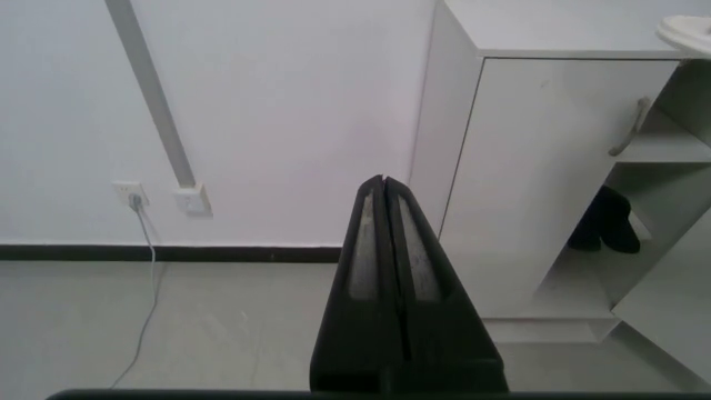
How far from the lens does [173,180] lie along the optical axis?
1022 millimetres

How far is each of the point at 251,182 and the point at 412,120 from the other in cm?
47.9

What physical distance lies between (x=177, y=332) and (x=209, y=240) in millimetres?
294

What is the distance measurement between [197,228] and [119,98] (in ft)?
1.47

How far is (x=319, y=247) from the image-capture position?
1212 mm

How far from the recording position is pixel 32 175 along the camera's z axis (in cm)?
101.2

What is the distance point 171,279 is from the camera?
3.963ft

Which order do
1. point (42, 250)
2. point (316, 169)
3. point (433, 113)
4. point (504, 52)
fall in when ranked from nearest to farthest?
point (504, 52), point (433, 113), point (316, 169), point (42, 250)

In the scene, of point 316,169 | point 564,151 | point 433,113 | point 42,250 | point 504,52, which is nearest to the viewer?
point 504,52

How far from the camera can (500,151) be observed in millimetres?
590

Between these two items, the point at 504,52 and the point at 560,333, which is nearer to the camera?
the point at 504,52

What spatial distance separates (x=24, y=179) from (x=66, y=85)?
1.252 feet

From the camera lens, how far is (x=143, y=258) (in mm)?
1245

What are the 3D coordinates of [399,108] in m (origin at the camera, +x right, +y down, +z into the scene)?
(0.112, -0.233, 0.882)

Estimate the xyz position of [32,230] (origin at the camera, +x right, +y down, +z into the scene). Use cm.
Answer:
(-102.9, 8.5, 116.1)

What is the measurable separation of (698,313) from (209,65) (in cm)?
122.7

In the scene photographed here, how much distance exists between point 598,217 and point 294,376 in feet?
2.95

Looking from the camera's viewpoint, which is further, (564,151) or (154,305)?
(154,305)

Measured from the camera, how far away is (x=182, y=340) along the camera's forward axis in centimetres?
107.4

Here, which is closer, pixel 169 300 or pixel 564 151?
pixel 564 151

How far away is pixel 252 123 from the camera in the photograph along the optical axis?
35.71 inches

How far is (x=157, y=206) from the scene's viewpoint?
1.09 meters

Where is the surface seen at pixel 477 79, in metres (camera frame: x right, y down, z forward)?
(0.172, -0.174, 0.504)
